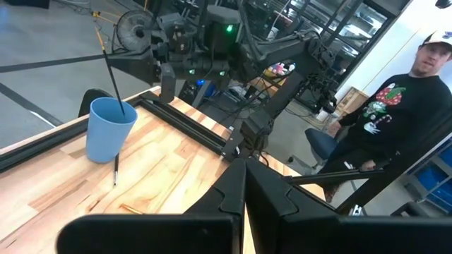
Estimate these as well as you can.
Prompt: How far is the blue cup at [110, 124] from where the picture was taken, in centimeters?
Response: The depth is 41.2cm.

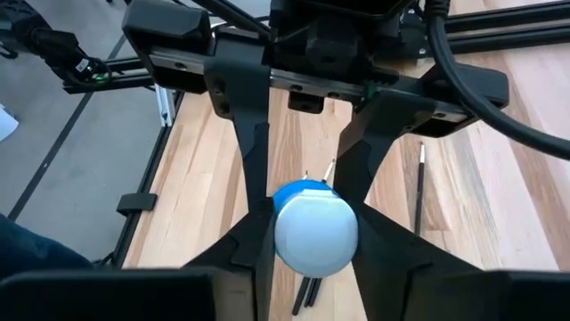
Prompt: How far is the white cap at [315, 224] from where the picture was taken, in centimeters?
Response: The depth is 9.1cm.

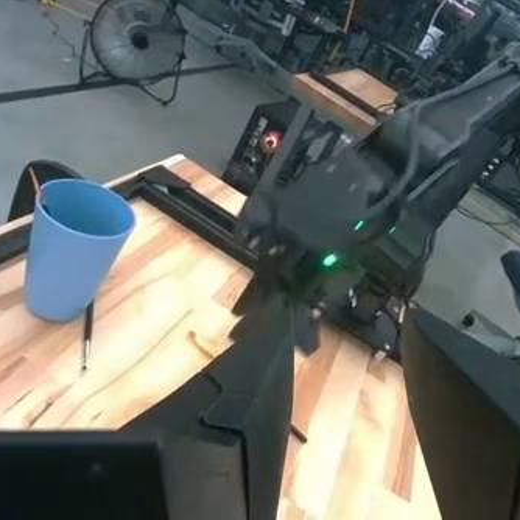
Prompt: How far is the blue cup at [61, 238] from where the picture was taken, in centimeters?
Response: The depth is 42.0cm.

